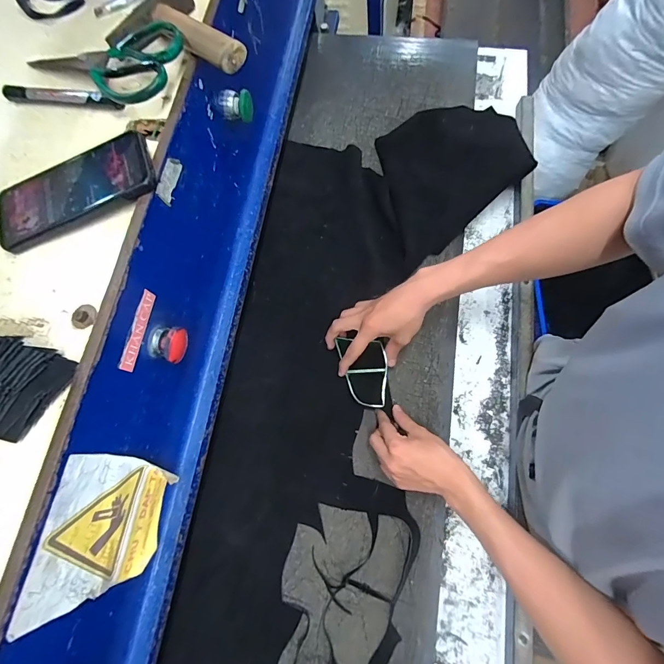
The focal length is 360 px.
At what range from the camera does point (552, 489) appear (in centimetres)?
37.5

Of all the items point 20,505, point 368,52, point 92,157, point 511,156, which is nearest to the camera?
point 20,505

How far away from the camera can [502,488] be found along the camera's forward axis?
1.752 feet

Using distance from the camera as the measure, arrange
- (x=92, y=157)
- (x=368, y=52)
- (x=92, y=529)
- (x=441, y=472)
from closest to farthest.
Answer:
1. (x=92, y=529)
2. (x=92, y=157)
3. (x=441, y=472)
4. (x=368, y=52)

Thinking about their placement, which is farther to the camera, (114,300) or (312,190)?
(312,190)

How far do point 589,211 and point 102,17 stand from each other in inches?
24.02

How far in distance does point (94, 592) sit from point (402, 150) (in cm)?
73.9

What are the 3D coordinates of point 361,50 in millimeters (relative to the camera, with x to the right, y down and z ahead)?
(64, -607, 778)

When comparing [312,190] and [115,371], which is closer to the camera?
[115,371]

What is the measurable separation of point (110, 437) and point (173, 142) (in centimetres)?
29.8

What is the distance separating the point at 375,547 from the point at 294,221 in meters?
0.545

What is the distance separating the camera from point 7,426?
0.290 m

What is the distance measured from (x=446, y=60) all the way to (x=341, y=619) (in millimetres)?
1025

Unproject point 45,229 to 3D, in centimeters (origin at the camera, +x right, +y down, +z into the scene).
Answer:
(-27.0, -9.7, 34.1)

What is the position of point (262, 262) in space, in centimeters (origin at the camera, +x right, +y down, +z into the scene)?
(-12.3, -12.2, 63.7)

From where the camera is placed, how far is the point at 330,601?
48.6 centimetres

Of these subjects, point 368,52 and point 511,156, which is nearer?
point 511,156

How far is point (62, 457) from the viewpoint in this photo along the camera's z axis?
283 mm

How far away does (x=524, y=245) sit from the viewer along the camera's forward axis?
16.03 inches

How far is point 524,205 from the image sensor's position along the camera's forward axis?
64.2 centimetres

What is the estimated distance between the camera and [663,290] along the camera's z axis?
0.902ft

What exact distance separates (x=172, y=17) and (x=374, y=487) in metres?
0.617

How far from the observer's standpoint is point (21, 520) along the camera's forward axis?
27.3 centimetres
